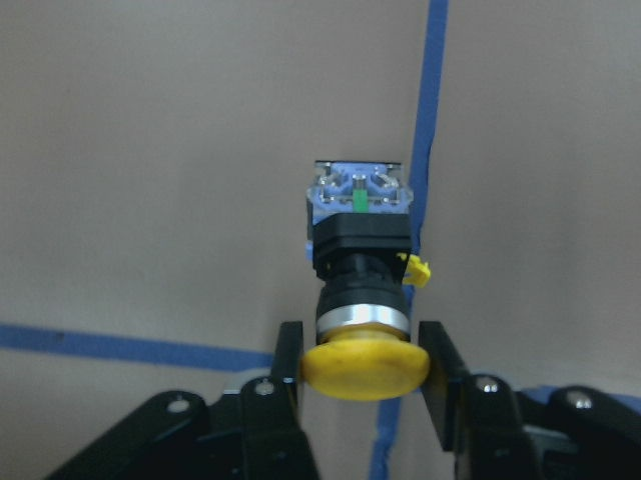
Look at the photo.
The z-distance from the camera to pixel column 32, row 240 is 188 millimetres.
In camera coordinates, pixel column 626, row 115 has a depth of 225 millimetres.
The distance of pixel column 32, row 240 from pixel column 549, row 333 is about 218 millimetres.
Measured in 3D, the distance from pixel column 352, row 360 to pixel column 626, row 115 is 196 millimetres.
From where the picture was taken, pixel column 611, row 270 is about 209 millimetres away.
